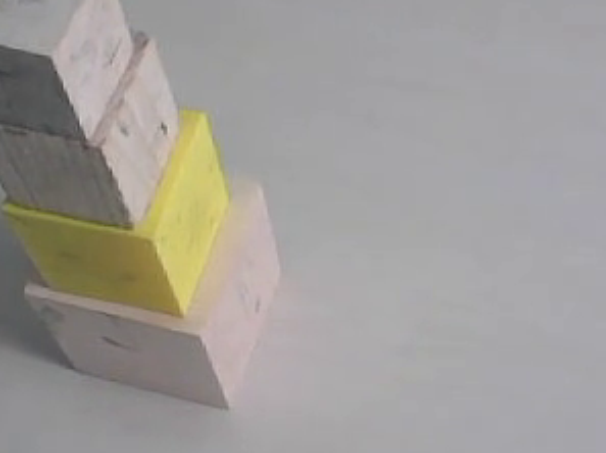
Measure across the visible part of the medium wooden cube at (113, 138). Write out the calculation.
Actual span ≈ 6.6 cm
Edges: (5, 187), (176, 110)
Span in pixels = √((176 - 5)² + (187 - 110)²) = 188 px
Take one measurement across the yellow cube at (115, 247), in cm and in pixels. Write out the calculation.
Actual span ≈ 8.3 cm
Edges: (47, 283), (228, 189)
Span in pixels = √((228 - 47)² + (283 - 189)²) = 204 px
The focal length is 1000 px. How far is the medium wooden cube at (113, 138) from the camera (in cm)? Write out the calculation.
Depth = focal length × actual span / span in pixels = 1000 × 6.6 / 188 = 35.1 cm
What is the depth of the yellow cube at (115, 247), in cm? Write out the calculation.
Depth = focal length × actual span / span in pixels = 1000 × 8.3 / 204 = 40.7 cm
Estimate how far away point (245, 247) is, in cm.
43.9
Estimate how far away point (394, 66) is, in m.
0.571
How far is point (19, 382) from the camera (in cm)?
49.2
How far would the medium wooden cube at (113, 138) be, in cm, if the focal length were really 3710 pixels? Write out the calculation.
Depth = focal length × actual span / span in pixels = 3710 × 6.6 / 188 = 130.2 cm
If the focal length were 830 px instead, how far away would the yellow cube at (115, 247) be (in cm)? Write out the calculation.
Depth = focal length × actual span / span in pixels = 830 × 8.3 / 204 = 33.8 cm
